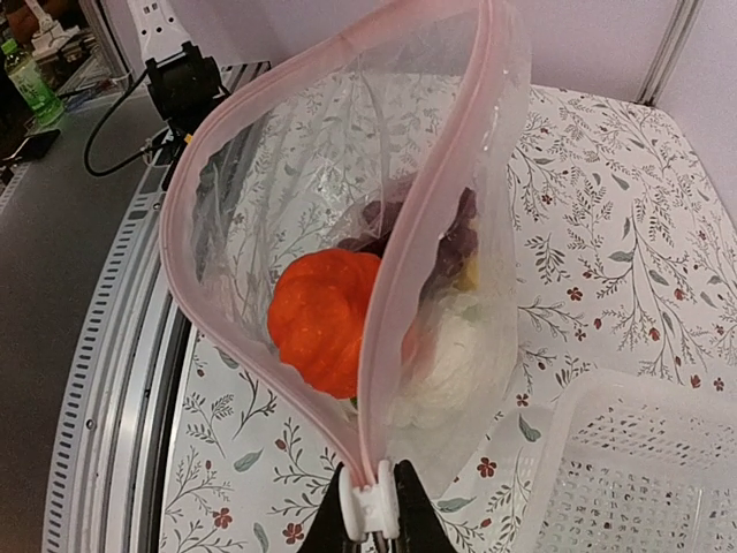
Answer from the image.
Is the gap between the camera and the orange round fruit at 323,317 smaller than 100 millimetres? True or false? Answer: False.
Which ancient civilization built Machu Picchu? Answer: The Inca
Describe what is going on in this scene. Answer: A gripper is holding the pink-edged opening of a clear bag that has an orange-red item, something dark purple and something white in it. The bag is over a white surface printed with leaves and small red flowers, with a white plastic basket beside it. A grey surface and a green bottle are off to the left.
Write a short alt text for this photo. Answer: A gripper holds the edge of a clear zip bag with colorful produce-like items inside, above a floral-patterned surface.
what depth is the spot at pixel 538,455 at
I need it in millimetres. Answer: 293
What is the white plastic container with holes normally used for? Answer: It is normally used for holding or carrying items, such as produce.
